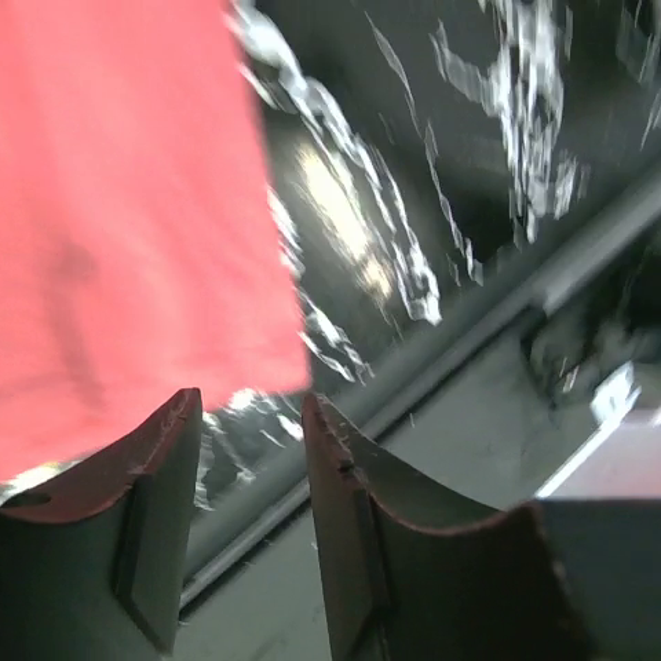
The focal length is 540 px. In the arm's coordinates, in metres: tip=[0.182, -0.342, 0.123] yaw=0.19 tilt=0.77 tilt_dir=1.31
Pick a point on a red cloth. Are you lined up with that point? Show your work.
Red cloth: at (50, 254)
Where the gripper would land if lowered straight down: (167, 340)
Error right in the picture ~ -0.047 m
Error up in the picture ~ 0.038 m
Picture right, in the arm's axes = (cos(yaw), sin(yaw)) = (cos(0.19), sin(0.19)) = (0.982, 0.189)
Picture up, in the arm's axes = (-sin(yaw), cos(yaw)) = (-0.189, 0.982)
Move = error right * picture right + error up * picture up = -0.047 * (0.982, 0.189) + 0.038 * (-0.189, 0.982) = (-0.053, 0.028) m
Goal = tip + move = (0.182, -0.342) + (-0.053, 0.028) = (0.129, -0.314) m
Length of the move = sqrt((-0.053)**2 + 0.028**2) = 0.060 m
Lined up (within 0.02 m)? 0.060 >= 0.02, so no
